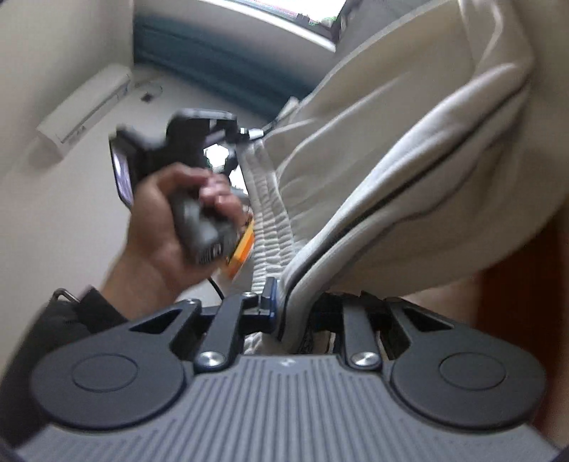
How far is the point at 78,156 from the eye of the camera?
2008 millimetres

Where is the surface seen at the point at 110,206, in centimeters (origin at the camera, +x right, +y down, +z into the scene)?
(-161.1, -14.7, 196.1)

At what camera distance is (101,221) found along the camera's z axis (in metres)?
1.876

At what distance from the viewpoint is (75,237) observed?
1720 millimetres

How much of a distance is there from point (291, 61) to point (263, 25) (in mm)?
417

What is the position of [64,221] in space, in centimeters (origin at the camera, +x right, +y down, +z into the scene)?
(-204.0, -1.0, 172.7)

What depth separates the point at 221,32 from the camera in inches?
74.00

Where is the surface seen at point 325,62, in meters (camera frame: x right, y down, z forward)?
(0.280, -1.310, 1.868)

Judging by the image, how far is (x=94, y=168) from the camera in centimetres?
203.2

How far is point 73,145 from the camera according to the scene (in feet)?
6.624

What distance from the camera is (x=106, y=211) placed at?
193.0cm

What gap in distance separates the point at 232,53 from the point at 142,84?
50.00 inches

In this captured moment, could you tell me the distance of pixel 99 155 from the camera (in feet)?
6.880

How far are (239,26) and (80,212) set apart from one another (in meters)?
2.171

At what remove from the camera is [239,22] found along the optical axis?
1763mm
